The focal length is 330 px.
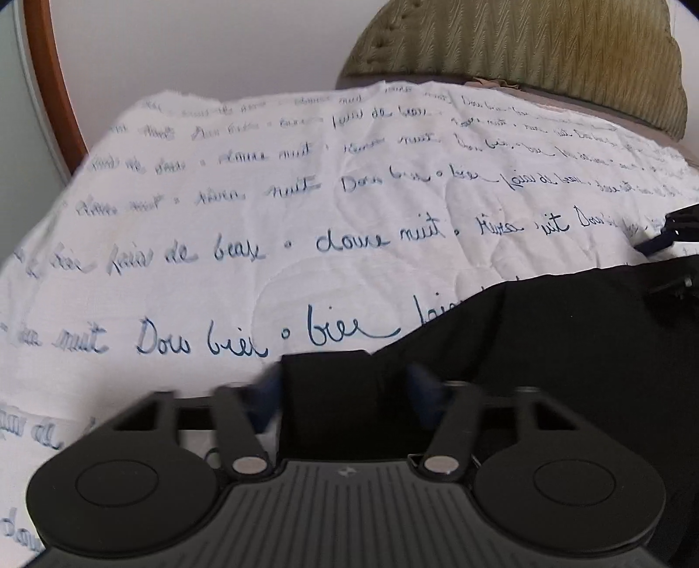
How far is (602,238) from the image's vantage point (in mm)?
224

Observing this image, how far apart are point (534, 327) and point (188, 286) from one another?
200mm

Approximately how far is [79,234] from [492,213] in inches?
12.89

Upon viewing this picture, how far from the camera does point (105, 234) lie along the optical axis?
19.7 centimetres

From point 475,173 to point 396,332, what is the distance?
184 mm

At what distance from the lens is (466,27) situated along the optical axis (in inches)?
23.01

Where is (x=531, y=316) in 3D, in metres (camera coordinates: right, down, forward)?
(0.107, 0.014, 0.168)

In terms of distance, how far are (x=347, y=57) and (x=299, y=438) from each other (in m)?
0.827

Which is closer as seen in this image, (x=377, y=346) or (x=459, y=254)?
(x=377, y=346)

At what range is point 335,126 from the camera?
309 millimetres

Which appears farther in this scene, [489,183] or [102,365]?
[489,183]

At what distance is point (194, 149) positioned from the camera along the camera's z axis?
11.09 inches

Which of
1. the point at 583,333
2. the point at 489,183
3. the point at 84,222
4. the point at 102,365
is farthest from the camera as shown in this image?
the point at 489,183

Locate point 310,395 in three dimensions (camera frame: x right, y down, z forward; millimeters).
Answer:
(-14, 39, 119)

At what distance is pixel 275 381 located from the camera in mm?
118

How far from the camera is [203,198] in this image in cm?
22.9

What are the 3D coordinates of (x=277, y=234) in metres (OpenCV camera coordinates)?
(-0.045, -0.037, 0.207)

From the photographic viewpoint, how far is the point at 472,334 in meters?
0.157

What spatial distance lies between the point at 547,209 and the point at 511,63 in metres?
0.777

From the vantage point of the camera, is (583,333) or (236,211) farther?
(236,211)

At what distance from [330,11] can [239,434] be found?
83.6cm

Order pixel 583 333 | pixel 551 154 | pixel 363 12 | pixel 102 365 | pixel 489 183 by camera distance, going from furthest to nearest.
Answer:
pixel 363 12
pixel 551 154
pixel 489 183
pixel 583 333
pixel 102 365

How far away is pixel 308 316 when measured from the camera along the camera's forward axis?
169 millimetres
